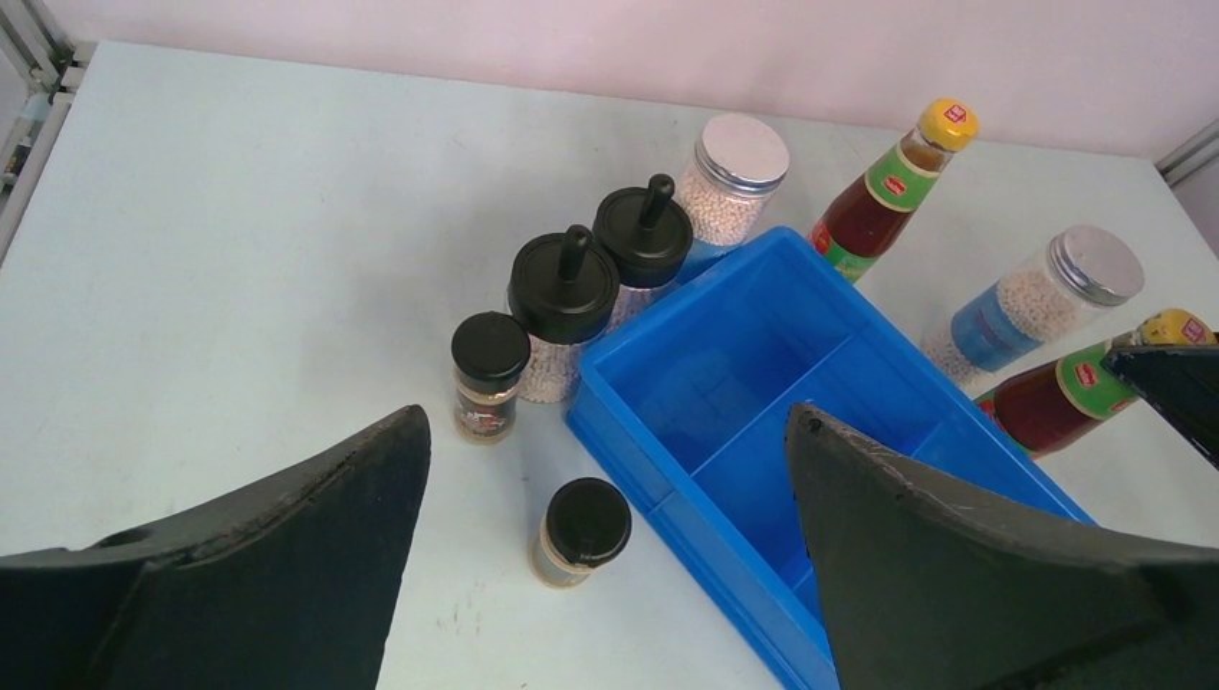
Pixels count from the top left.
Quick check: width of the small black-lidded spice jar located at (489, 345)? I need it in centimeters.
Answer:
3.3
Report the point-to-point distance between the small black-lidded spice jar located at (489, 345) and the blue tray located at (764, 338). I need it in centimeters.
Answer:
24.4
